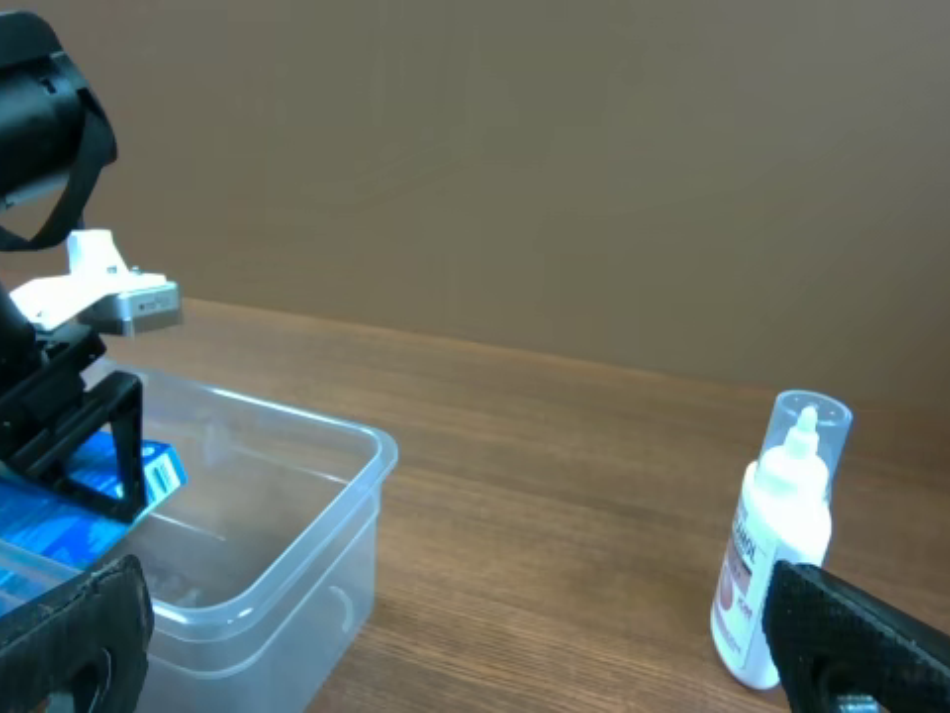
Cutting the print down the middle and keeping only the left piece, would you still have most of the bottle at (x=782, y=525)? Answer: no
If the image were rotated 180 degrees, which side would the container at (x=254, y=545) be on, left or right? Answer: right
